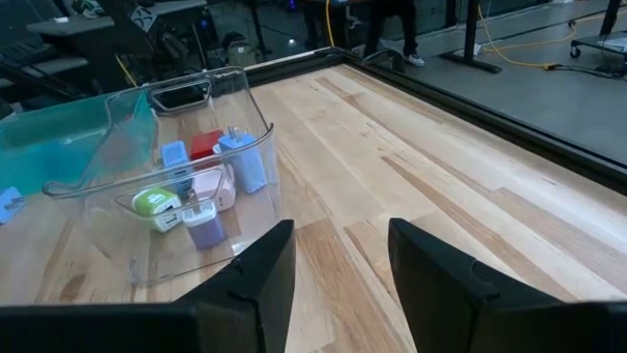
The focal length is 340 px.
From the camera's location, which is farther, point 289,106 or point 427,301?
point 289,106

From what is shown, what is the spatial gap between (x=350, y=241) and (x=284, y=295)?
22.1 centimetres

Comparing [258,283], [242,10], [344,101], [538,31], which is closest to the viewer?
[258,283]

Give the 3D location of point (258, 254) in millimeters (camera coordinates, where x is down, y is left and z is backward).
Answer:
(18, 13, -79)

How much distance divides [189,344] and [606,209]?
1.194 feet

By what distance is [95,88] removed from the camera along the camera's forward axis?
1096mm

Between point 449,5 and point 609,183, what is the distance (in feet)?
12.54

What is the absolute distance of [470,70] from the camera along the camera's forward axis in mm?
3107

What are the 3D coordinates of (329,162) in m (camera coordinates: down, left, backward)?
(-0.018, -0.020, -0.417)

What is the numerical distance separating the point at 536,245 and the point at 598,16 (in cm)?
476.1

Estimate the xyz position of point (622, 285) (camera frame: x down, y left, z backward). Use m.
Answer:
(0.075, -0.213, -0.229)

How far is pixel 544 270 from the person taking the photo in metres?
0.24

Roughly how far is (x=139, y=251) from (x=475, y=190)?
31.1cm

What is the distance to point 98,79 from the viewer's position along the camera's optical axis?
1.08 metres

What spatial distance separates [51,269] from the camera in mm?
325

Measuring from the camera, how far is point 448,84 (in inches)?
115.86

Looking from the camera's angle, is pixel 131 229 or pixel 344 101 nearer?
pixel 131 229

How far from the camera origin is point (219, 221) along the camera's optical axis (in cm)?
29.0

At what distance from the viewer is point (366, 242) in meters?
0.29

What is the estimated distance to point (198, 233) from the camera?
0.942ft

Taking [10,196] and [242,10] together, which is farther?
[242,10]

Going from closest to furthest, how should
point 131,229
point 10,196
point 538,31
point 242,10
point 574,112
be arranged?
1. point 131,229
2. point 10,196
3. point 574,112
4. point 242,10
5. point 538,31

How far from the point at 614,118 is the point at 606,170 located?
241.0 centimetres
